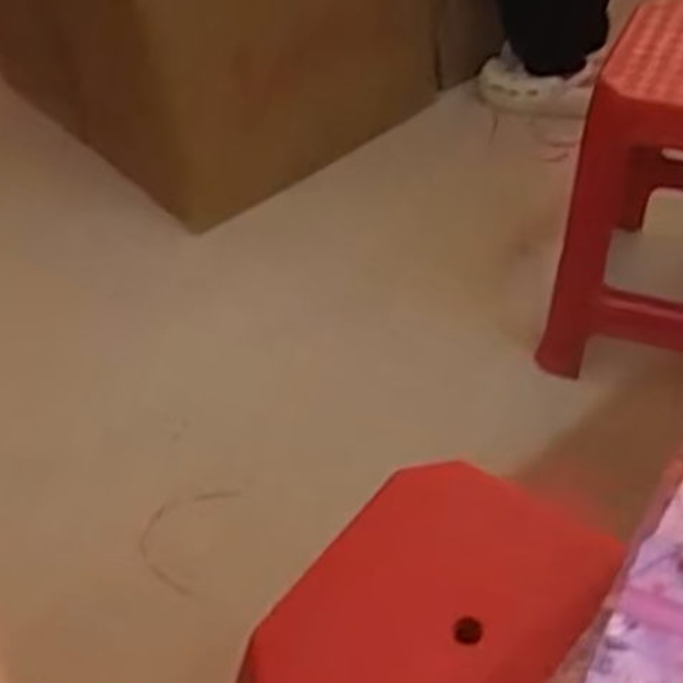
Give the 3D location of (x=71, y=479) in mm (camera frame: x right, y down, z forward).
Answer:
(-547, 278, 2190)

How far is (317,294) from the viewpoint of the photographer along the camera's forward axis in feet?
6.572

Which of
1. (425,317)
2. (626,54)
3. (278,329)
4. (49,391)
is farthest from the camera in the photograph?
(49,391)

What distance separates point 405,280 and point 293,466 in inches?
16.29

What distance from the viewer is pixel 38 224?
2.425m

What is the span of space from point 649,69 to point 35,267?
62.02 inches

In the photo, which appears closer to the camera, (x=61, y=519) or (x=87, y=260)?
(x=61, y=519)

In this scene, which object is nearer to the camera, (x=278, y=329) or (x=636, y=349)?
(x=636, y=349)

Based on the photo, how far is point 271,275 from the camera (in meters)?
2.069

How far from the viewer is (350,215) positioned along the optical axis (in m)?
2.003

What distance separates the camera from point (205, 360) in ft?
6.974

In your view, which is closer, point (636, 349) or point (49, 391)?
point (636, 349)

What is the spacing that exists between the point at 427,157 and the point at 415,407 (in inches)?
18.75

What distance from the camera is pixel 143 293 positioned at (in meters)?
2.256

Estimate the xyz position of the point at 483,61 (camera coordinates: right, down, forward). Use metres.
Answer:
(0.286, -0.566, 2.139)

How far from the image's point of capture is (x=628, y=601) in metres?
0.359

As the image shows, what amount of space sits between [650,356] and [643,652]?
121.1cm

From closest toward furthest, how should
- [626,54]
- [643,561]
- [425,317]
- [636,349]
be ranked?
[643,561] → [626,54] → [636,349] → [425,317]

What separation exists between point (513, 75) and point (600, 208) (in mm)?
711

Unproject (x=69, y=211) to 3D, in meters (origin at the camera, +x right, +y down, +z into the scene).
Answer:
(-0.603, -0.290, 2.388)

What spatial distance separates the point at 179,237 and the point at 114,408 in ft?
1.226

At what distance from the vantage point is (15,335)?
7.749ft

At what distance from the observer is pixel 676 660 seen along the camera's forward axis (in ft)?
1.126
